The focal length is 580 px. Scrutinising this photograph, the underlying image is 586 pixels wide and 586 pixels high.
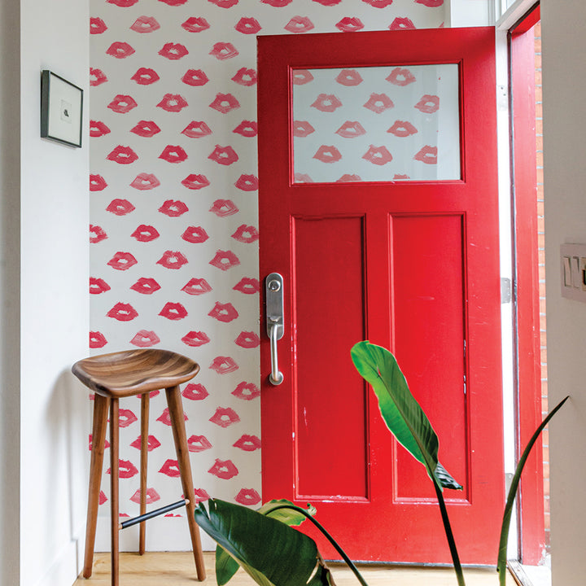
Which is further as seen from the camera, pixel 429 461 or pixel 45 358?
pixel 45 358

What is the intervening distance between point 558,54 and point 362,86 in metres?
0.95

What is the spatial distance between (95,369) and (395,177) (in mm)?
1353

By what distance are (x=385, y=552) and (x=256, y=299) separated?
3.66ft

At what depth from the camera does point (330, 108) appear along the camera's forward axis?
2.28 meters

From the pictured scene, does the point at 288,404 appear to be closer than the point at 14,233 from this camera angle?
No

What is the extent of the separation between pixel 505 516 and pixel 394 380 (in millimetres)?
339

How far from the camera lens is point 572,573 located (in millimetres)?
1386

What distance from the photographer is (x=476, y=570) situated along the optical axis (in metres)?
2.23

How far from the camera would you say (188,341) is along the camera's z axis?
2.42m

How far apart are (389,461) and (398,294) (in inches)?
25.7

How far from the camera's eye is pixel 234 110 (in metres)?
2.39

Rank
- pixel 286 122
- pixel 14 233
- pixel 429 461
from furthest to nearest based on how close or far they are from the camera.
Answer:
pixel 286 122 → pixel 14 233 → pixel 429 461

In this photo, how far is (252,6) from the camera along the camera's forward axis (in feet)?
7.83

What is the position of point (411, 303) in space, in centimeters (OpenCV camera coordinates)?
(46, 4, 225)

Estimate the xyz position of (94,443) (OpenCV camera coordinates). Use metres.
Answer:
(-0.73, 0.55, 2.11)

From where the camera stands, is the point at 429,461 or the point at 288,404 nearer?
the point at 429,461

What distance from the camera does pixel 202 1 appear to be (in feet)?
7.86

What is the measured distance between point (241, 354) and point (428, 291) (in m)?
0.81

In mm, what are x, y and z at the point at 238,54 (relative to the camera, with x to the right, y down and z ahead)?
(-224, -985, 2389)

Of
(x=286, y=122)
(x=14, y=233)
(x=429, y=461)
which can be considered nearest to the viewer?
(x=429, y=461)

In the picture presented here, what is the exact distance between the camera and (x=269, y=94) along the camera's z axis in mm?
2246

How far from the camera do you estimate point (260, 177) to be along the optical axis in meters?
2.26
